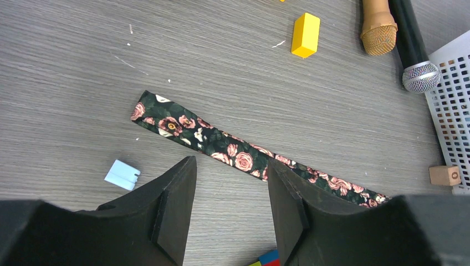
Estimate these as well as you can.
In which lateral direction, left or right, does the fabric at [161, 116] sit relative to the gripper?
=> left
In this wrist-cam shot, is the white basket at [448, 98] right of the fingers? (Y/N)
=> Y
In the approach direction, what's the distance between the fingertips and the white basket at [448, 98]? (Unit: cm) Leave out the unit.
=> 21.5
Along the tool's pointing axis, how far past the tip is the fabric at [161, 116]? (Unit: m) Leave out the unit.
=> 0.089
